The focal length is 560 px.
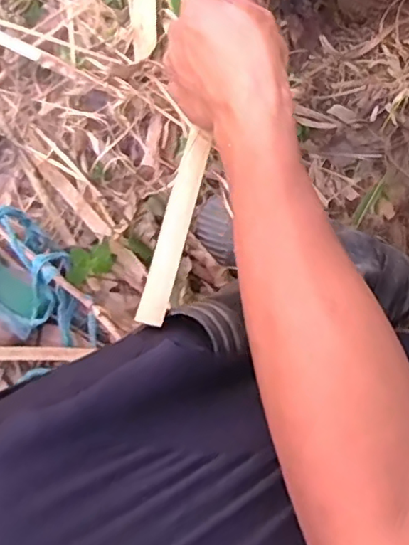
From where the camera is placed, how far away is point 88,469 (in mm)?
316

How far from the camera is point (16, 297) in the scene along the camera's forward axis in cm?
68.4

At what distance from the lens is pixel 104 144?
0.70 m

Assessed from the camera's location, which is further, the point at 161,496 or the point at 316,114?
the point at 316,114

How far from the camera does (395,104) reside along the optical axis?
60.0 cm

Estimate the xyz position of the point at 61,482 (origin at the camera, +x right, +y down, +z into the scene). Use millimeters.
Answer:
(-60, 89, 310)

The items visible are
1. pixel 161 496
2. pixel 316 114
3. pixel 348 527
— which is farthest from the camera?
pixel 316 114

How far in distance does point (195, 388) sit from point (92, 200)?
40.5 centimetres

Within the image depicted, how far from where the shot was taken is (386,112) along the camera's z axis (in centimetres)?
61.4

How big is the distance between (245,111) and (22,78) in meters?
0.51

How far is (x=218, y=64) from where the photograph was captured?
33.8 cm

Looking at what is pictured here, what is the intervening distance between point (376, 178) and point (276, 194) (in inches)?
14.51

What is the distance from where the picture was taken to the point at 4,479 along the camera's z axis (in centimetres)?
30.2

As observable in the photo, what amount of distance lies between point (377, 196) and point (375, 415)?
1.335ft

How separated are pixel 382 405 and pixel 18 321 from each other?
0.48m

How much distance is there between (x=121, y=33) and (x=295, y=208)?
1.641ft

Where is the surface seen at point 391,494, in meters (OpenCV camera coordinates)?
(0.082, 0.091, 0.261)

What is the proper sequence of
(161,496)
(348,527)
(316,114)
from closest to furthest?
(348,527), (161,496), (316,114)

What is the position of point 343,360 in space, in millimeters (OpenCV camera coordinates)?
(68, 40, 280)

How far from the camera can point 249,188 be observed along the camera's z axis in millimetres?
314

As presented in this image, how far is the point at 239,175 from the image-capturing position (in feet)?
1.04
